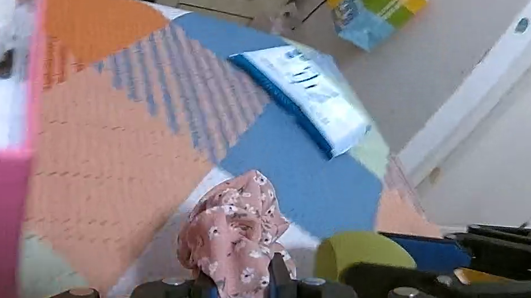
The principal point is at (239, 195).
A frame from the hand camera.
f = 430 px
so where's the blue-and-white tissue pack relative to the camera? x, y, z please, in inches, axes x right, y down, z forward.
(1.8, -3.2, 14.7)
